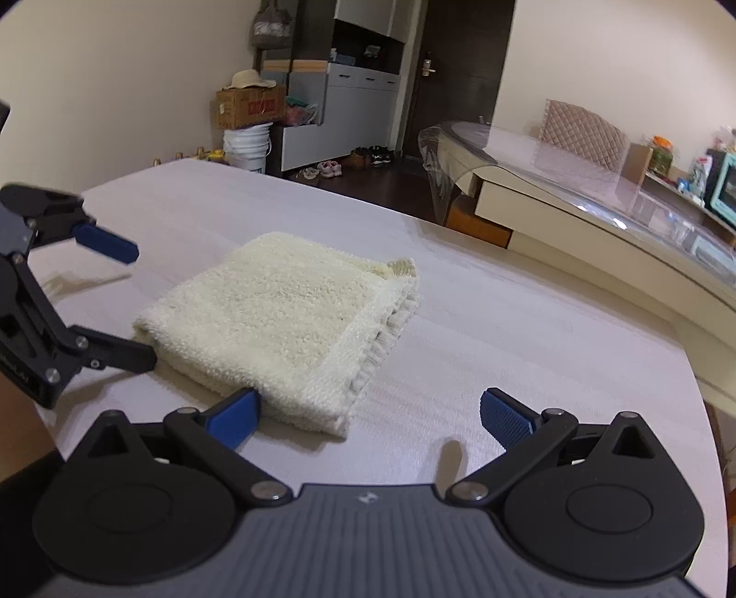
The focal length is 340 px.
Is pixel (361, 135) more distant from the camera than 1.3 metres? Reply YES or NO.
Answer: YES
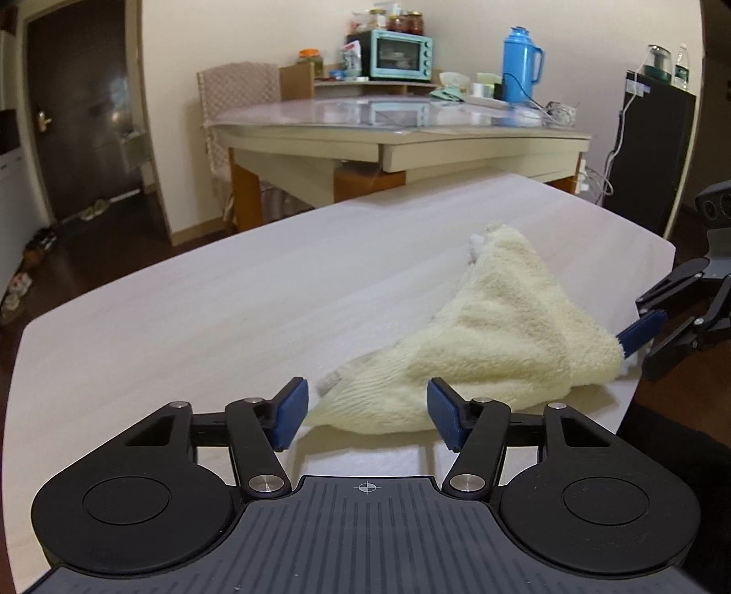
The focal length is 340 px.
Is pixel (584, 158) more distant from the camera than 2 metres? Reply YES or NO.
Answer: NO
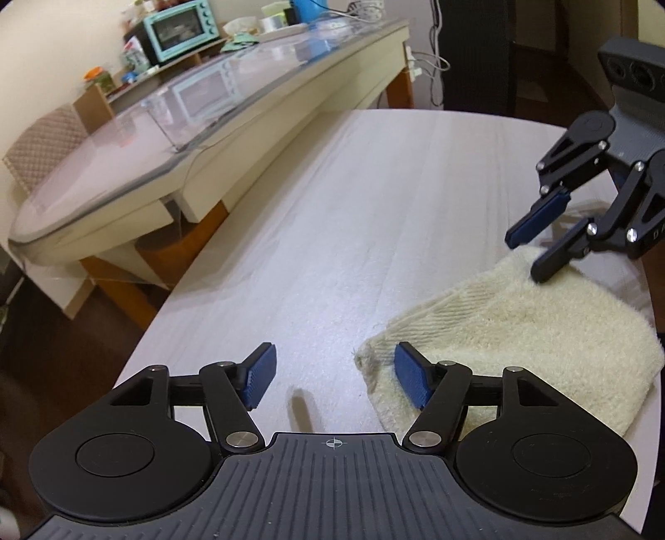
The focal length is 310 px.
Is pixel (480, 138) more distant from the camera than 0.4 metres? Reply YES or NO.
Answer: NO
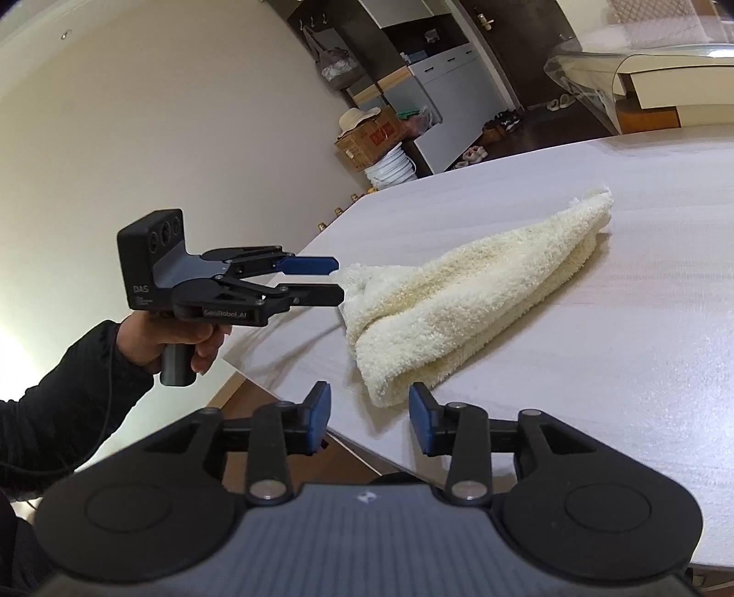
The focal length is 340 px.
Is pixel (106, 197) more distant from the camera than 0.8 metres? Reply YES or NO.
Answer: YES
